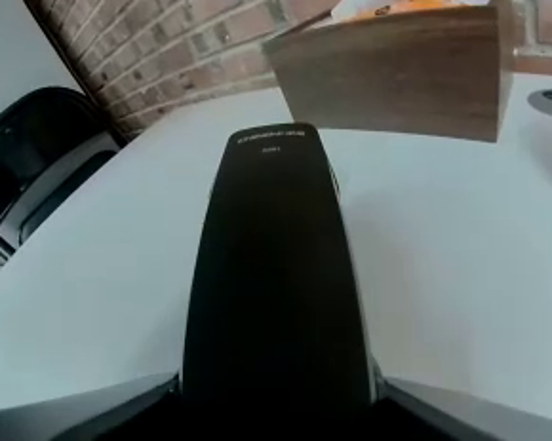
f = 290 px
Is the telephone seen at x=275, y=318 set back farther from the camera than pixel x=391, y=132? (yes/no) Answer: no
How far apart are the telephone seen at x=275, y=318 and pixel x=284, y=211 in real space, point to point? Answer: around 4.0 cm
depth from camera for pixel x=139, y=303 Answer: around 21.7 cm
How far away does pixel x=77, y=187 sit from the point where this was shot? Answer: around 73.0 cm
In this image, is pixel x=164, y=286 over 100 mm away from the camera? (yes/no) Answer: yes
